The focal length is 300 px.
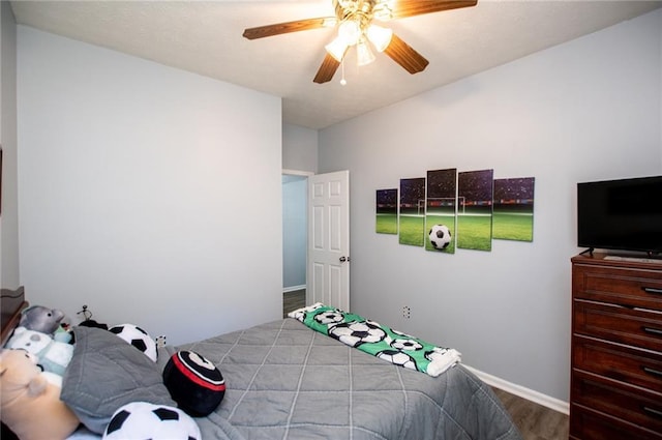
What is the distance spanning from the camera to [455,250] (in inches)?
109

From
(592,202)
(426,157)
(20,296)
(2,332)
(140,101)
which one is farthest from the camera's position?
(426,157)

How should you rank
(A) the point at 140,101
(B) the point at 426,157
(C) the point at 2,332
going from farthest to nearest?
(B) the point at 426,157, (A) the point at 140,101, (C) the point at 2,332

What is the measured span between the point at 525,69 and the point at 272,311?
3080mm

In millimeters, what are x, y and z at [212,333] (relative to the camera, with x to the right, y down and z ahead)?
(-1080, 1037, 2770)

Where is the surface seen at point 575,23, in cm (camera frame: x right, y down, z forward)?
(155, -125, 193)

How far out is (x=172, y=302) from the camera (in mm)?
2541

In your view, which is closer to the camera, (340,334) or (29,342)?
(29,342)

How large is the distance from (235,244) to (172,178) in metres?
0.80

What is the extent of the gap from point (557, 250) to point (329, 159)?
2.73m

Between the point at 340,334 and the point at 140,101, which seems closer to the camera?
the point at 340,334

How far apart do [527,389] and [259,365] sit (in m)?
2.12

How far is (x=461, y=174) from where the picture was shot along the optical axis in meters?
2.72

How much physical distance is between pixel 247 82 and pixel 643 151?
298 cm

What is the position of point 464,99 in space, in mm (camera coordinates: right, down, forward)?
(1190, -1066, 2699)

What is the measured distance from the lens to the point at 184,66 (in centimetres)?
252

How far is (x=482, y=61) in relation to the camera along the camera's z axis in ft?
7.86

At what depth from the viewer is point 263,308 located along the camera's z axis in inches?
121

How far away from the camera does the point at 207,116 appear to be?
272 centimetres

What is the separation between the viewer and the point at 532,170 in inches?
91.3

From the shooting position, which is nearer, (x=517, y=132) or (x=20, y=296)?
(x=20, y=296)

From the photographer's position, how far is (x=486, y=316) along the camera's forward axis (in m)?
2.59

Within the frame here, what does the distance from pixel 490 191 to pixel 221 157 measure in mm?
2382
